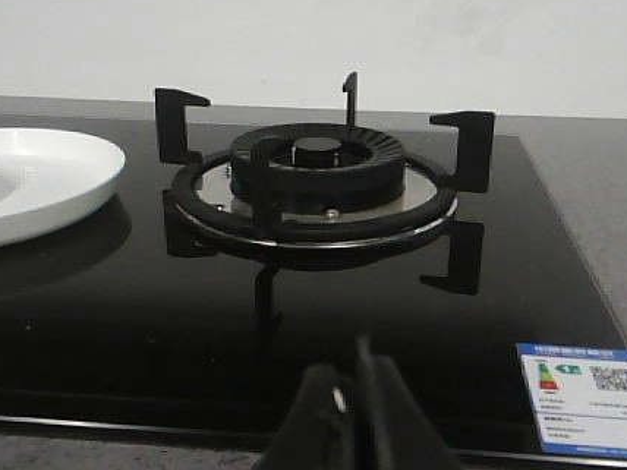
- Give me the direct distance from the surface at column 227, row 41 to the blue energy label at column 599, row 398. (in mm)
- 539 mm
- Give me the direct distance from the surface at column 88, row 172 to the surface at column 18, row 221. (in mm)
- 105 mm
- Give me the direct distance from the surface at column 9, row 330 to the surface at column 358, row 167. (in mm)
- 199 mm
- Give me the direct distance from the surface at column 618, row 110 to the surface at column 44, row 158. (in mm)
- 515 mm
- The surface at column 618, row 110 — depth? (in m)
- 0.685 m
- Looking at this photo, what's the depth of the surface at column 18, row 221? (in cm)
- 37.5 cm
